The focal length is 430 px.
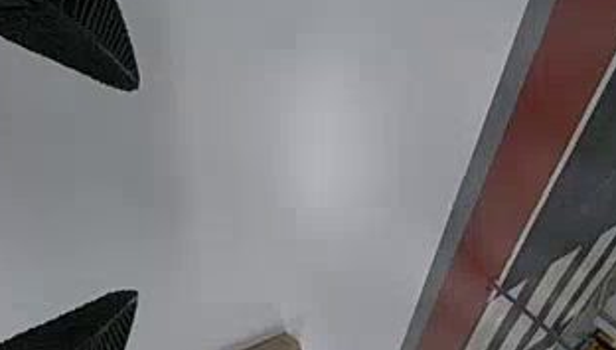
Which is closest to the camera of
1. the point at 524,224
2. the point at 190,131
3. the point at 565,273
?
the point at 190,131

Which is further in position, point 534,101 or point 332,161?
point 534,101

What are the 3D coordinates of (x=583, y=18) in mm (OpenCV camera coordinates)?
(1316, -746, 2064)

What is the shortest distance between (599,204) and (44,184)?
14.086ft

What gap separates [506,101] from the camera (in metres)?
2.069

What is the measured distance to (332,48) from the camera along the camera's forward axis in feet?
1.024

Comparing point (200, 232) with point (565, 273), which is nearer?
point (200, 232)

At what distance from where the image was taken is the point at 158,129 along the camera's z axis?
0.891 ft

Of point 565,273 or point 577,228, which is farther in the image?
point 565,273

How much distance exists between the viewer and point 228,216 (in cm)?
34.3

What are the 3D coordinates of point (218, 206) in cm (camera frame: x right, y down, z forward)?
(-7.0, 2.5, 33.2)

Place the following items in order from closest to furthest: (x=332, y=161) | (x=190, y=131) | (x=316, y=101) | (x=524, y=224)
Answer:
1. (x=190, y=131)
2. (x=316, y=101)
3. (x=332, y=161)
4. (x=524, y=224)

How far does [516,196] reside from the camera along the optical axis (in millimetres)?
2696

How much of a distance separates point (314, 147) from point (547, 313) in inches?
208.88

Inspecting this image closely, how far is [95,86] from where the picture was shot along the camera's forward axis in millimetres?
238

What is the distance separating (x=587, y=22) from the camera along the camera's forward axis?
82.38 inches

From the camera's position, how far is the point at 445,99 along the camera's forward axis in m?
0.416

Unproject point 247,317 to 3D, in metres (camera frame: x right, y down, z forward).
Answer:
(-0.061, 0.145, 0.429)

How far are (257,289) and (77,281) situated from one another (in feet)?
0.551

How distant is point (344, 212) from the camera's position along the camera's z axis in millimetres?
423

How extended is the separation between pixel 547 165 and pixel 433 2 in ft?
9.000

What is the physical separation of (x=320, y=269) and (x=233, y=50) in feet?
0.862

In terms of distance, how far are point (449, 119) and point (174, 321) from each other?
12.87 inches
